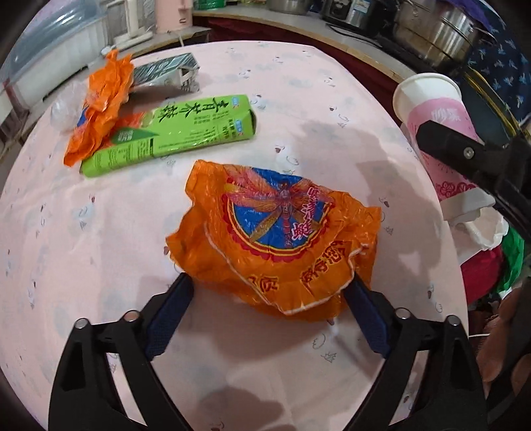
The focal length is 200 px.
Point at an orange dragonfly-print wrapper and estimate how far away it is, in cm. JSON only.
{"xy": [278, 239], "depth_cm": 9.9}
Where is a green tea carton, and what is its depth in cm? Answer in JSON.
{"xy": [173, 129], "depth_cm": 14.6}
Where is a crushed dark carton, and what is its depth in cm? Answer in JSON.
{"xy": [165, 71], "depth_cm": 15.1}
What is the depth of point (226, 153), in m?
0.160
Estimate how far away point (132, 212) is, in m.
0.129
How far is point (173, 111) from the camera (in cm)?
15.2
